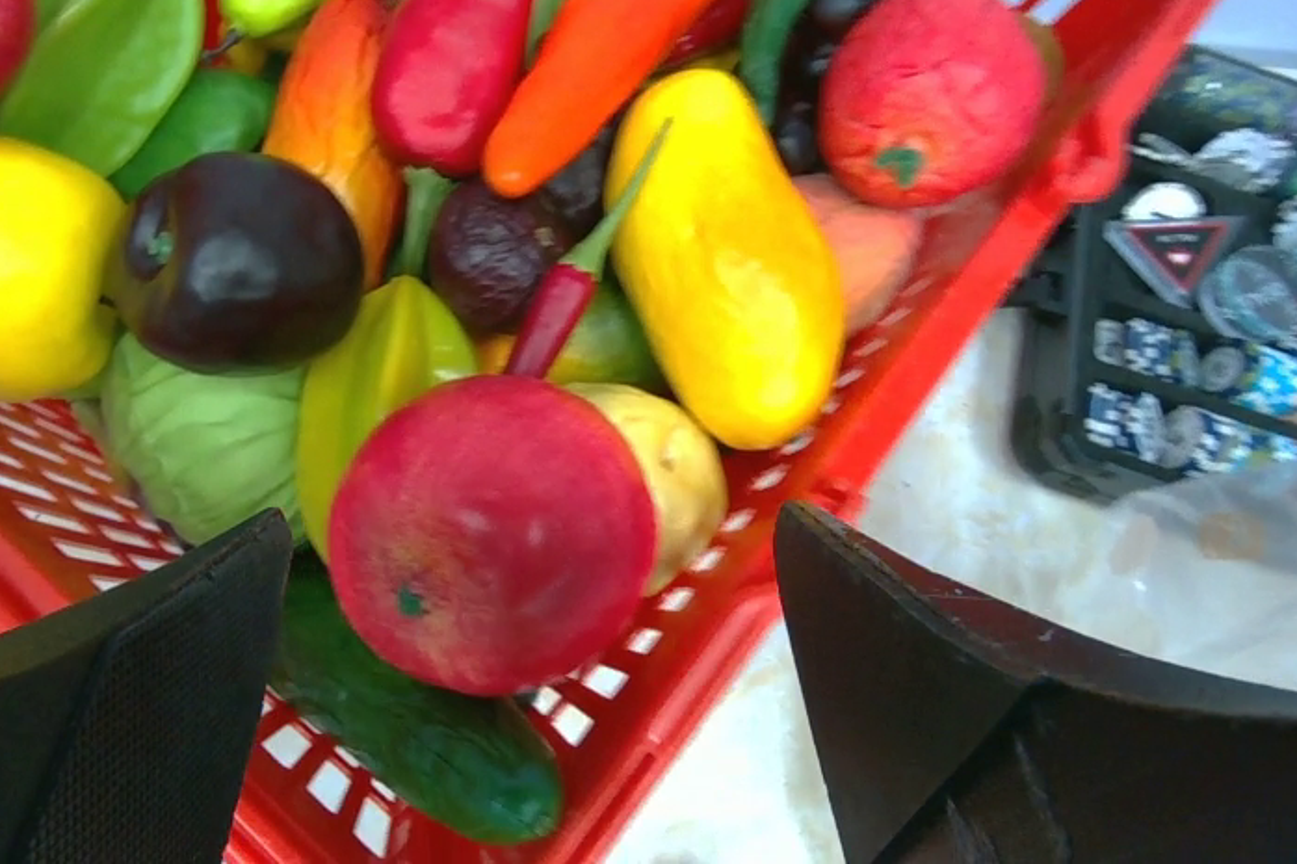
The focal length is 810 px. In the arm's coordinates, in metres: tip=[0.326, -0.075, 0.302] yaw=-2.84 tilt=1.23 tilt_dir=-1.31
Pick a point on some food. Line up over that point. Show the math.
Food: at (721, 251)
Where the gripper would land: (526, 541)
Gap right in the picture ≈ 0.057 m
Gap up in the picture ≈ 0.090 m
Picture right, in the arm's axes = (cos(yaw), sin(yaw)) = (cos(-2.84), sin(-2.84)) = (-0.955, -0.297)
Picture up, in the arm's axes = (-sin(yaw), cos(yaw)) = (0.297, -0.955)
Move = gap right · picture right + gap up · picture up = 0.057 · (-0.955, -0.297) + 0.090 · (0.297, -0.955) = (-0.028, -0.103) m
Target = tip + move = (0.326, -0.075) + (-0.028, -0.103) = (0.298, -0.178) m
Distance to move = √((-0.028)² + (-0.103)²) = 0.107 m
Lined up before moving (within 0.02 m)? 0.107 ≥ 0.02, so no
